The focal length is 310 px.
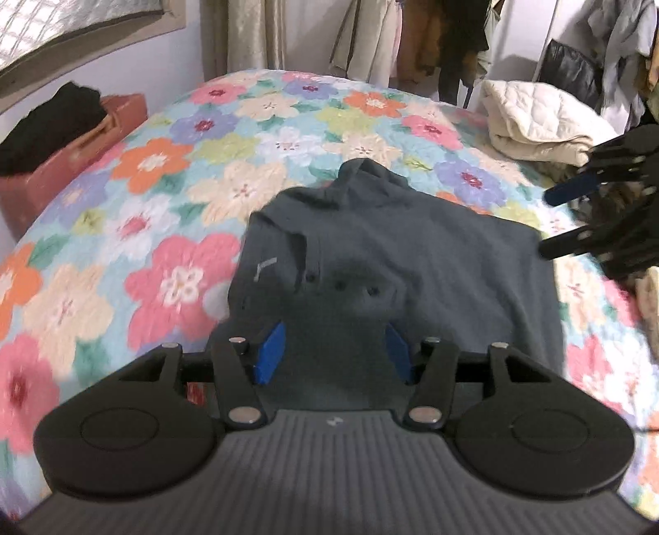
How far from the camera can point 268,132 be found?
0.578 m

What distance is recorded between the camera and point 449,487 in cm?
3.9

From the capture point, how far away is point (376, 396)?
0.883ft

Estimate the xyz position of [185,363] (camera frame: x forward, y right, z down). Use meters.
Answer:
(0.084, -0.047, 0.035)

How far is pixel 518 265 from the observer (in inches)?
15.90

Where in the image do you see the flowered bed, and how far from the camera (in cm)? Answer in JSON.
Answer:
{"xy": [165, 198], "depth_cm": 41.6}

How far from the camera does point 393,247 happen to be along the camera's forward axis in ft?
1.286

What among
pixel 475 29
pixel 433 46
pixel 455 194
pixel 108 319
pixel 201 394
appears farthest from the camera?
pixel 433 46

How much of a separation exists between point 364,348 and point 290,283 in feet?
0.356

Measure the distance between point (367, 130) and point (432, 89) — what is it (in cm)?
69.0

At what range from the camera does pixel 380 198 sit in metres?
0.451

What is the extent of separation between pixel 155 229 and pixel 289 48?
1395 millimetres

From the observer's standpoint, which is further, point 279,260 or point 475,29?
point 475,29

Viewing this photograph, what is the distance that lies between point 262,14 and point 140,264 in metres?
1.180

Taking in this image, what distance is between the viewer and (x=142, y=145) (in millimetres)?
511

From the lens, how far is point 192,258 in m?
0.352

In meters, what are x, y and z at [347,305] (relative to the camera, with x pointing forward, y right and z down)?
(0.331, 0.015, 0.055)

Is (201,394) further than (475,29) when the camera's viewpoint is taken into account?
No
